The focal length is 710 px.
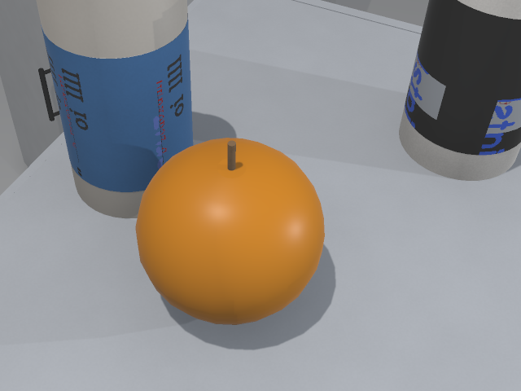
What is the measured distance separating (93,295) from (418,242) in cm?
12.5

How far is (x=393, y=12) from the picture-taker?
2.711 meters

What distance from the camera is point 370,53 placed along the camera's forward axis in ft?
1.201

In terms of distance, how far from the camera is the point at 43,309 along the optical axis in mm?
249

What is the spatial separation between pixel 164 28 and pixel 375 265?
117mm

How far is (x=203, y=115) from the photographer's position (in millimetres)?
326

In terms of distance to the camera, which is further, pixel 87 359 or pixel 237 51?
pixel 237 51

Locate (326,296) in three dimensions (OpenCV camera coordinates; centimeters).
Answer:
(2.4, 3.7, 25.8)

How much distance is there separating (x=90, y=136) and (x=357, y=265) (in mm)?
109

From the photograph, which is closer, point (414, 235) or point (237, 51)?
point (414, 235)

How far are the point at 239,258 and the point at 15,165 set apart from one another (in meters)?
1.976

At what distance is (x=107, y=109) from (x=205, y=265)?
6.8 centimetres

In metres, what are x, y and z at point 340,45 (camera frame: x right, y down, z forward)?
(0.042, -0.078, 0.370)

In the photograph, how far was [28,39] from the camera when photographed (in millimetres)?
1500

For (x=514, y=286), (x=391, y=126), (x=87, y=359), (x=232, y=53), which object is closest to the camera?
(x=87, y=359)

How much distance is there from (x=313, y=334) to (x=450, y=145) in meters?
0.102

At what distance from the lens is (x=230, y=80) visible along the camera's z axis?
1.133ft

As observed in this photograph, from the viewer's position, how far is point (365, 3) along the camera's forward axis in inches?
108.19

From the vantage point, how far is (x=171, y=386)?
23.0 centimetres

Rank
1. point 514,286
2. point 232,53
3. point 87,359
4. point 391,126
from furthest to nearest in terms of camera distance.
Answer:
point 232,53 → point 391,126 → point 514,286 → point 87,359

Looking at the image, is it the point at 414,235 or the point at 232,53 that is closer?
the point at 414,235

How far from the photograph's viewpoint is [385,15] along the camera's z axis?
8.833ft

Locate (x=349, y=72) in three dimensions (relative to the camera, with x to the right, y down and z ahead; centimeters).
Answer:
(4.4, -6.1, 35.3)
